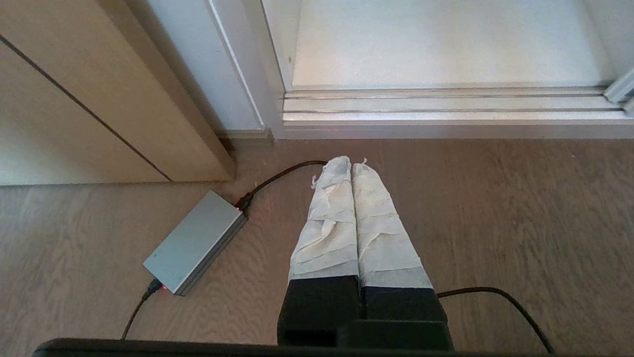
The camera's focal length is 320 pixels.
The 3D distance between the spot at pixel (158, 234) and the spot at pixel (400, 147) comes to 619 mm.
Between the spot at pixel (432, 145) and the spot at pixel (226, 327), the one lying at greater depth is the spot at pixel (432, 145).
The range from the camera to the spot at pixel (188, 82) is 619 mm.
